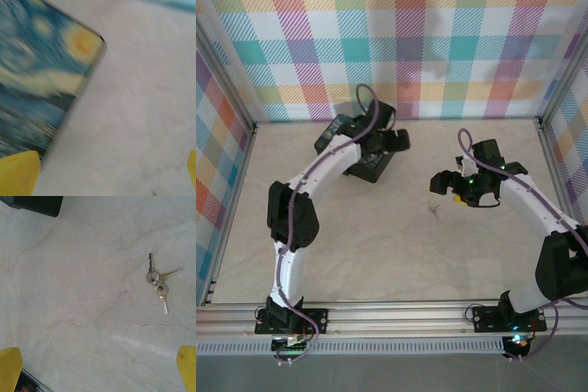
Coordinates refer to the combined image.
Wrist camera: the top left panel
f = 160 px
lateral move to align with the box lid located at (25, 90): Left by 9 cm
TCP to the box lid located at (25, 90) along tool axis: 9 cm
